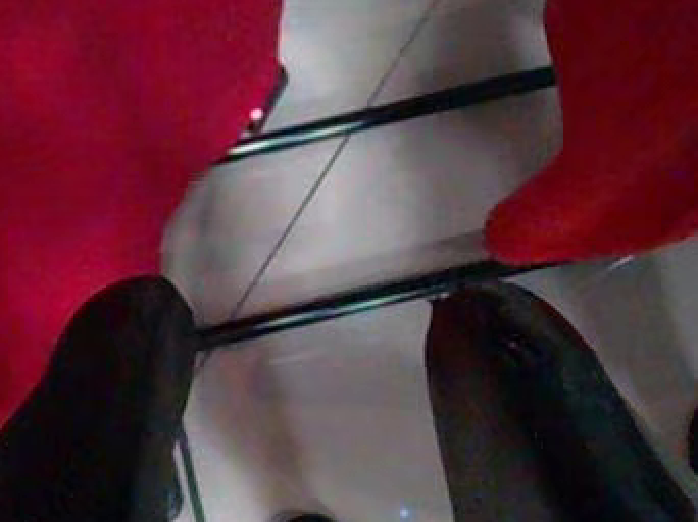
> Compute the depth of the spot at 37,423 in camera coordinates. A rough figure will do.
7 cm
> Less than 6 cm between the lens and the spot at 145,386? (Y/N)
N
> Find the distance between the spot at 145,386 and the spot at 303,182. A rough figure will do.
62 cm
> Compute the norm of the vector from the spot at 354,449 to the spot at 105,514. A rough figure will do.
61 cm
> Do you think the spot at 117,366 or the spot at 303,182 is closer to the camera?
The spot at 117,366
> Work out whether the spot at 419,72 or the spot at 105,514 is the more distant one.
The spot at 419,72
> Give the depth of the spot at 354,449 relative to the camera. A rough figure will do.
66 cm
